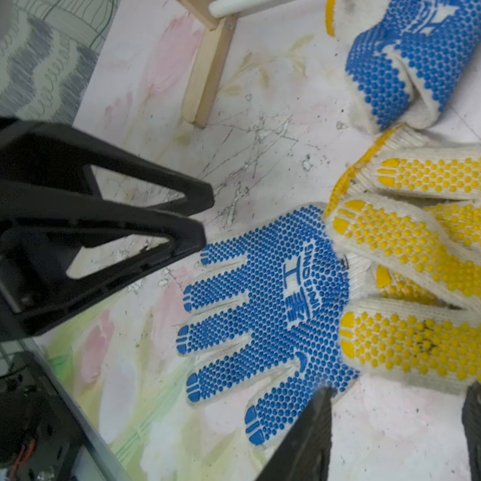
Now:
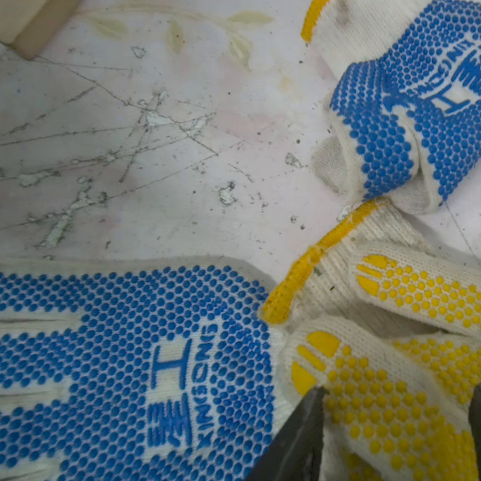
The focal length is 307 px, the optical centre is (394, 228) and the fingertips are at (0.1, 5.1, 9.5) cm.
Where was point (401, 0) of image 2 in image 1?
out of view
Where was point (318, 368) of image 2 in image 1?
[350, 217]
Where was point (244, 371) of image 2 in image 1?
[329, 266]
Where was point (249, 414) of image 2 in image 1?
[336, 293]
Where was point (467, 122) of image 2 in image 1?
[445, 32]
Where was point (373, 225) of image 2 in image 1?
[391, 143]
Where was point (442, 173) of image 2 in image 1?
[431, 82]
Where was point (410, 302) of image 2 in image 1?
[419, 185]
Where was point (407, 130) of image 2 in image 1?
[394, 59]
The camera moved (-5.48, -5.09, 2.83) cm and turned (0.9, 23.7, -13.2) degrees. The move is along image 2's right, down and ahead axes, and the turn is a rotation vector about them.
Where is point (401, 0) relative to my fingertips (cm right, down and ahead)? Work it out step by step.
In image 1: out of view, so can't triangulate
Depth ~ 16.5 cm
Right of the camera ~ 0.3 cm
Down from the camera ~ -11.5 cm
Offset = (right, down, depth) - fingertips = (0.3, -11.5, 16.5) - (0.1, 5.1, 9.5) = (0.2, -16.6, 7.0) cm
Is that point where the fingertips would close? no
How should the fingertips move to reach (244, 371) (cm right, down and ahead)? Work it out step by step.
In image 1: (329, 266)
Lens distortion: small
With the camera's turn undone = (329, 266) rotated by (-0.9, -23.7, 13.2) degrees = (165, 243)
Disparity in y = 243 - 371 = -128 px
Pixels from centre = 243 - 228 = 15 px
Depth = (focal length * move down - pixels from centre * move ahead) / disparity = (307 * (-5.09) - 15 * 2.83) / (-128) = (-1562.63 - 42.45) / (-128) = -1605.08 / (-128) = 12.5 cm
Right of the camera ~ -6.2 cm
Down from the camera ~ 5.4 cm
Offset = (right, down, depth) - fingertips = (-6.2, 5.4, 12.5) - (0.1, 5.1, 9.5) = (-6.3, 0.3, 3.0) cm
Is that point where the fingertips would close? no
